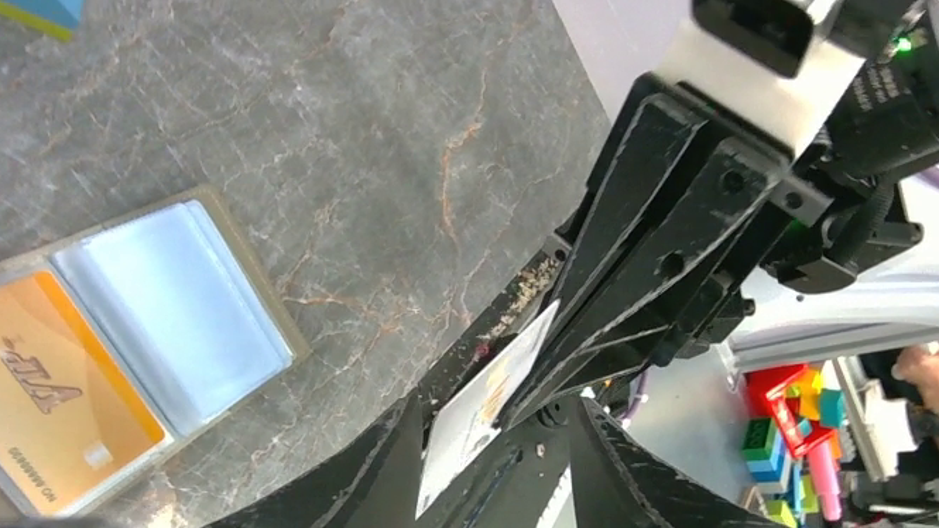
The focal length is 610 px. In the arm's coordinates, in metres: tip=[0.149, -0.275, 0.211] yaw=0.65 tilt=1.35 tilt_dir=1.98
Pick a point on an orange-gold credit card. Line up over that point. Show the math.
Orange-gold credit card: at (7, 352)
Going straight down, the gripper lands at: (176, 480)
Error right in the image ≈ -0.075 m
Error up in the image ≈ 0.040 m
Image right, in the arm's axes = (cos(yaw), sin(yaw)) = (cos(0.65), sin(0.65)) = (0.796, 0.605)
Image up, in the arm's axes = (-sin(yaw), cos(yaw)) = (-0.605, 0.796)
Move = error right · image right + error up · image up = -0.075 · (0.796, 0.605) + 0.040 · (-0.605, 0.796) = (-0.084, -0.014) m
New position = tip + move = (0.149, -0.275) + (-0.084, -0.014) = (0.065, -0.289) m
Length of the move = √((-0.084)² + (-0.014)²) = 0.085 m
Lined up before the move (within 0.02 m)? 0.085 ≥ 0.02, so no
